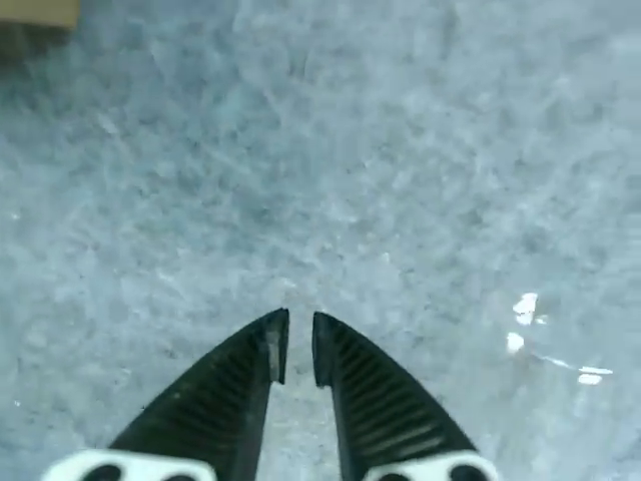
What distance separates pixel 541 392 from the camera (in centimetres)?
15.7

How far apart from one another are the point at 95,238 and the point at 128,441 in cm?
7.4

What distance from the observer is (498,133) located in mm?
124

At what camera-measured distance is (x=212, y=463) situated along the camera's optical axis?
7.9 centimetres

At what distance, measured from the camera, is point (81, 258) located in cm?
13.8

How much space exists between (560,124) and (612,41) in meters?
0.023

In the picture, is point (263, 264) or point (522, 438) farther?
point (522, 438)

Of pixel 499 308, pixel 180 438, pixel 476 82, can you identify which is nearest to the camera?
pixel 180 438

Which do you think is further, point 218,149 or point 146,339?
point 146,339

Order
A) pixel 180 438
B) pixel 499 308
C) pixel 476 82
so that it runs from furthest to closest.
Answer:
pixel 499 308 > pixel 476 82 > pixel 180 438

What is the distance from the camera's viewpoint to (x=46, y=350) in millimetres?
150

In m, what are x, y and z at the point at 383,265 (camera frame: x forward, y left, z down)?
(0.139, -0.015, 0.007)

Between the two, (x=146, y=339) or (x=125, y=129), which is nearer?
(x=125, y=129)

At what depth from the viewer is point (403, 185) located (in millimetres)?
130

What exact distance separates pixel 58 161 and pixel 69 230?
2.1 centimetres

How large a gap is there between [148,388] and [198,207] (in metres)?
0.069

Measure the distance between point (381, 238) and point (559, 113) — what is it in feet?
0.194

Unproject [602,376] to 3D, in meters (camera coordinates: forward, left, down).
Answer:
(0.154, -0.092, 0.046)

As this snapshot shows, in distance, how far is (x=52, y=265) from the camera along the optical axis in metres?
0.138

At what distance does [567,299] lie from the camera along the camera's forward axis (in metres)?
0.143

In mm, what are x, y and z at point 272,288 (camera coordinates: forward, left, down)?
(142, 19, 15)

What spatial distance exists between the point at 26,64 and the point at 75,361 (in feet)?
0.304

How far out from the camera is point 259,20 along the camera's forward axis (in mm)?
114
